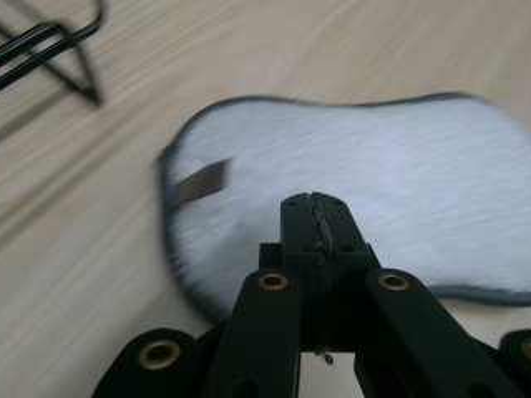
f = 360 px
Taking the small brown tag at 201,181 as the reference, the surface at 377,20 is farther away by 5.4 cm.
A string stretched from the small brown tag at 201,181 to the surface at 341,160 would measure 6.0 cm.
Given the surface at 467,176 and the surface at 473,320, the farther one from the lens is the surface at 467,176.
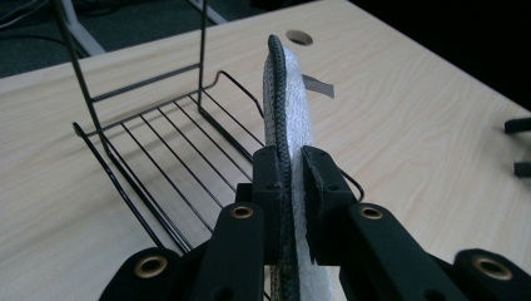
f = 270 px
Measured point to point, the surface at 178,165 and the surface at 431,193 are 28.7 cm apart.
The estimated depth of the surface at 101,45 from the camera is 142.8 cm.
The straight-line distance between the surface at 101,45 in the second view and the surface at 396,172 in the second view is 161.3 cm.
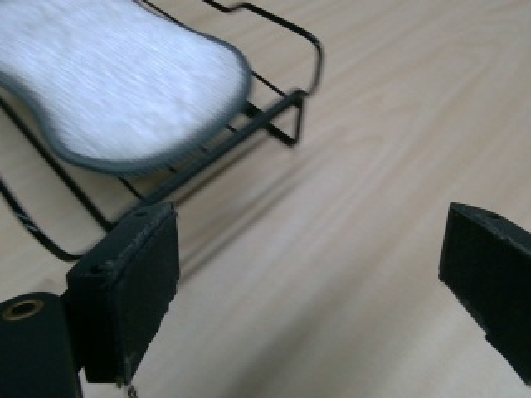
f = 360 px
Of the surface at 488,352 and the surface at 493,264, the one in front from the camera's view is the surface at 493,264.
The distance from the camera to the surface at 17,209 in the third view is 19.0 cm.
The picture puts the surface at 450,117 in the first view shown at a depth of 17.5 cm.
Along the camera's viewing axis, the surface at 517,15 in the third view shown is 28.5 cm out.
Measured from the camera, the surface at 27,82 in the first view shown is 15.7 cm away.
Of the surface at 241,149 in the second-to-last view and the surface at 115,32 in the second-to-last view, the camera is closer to the surface at 241,149 in the second-to-last view.
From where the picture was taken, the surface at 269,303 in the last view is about 16.2 cm away.
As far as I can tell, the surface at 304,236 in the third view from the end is 8.5 cm from the camera.
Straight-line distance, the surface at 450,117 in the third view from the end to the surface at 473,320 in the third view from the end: 9.7 cm.
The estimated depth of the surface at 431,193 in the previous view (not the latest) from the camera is 31.7 cm.
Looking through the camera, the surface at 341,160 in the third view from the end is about 15.7 cm away.
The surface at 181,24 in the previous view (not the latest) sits 171.8 cm from the camera.
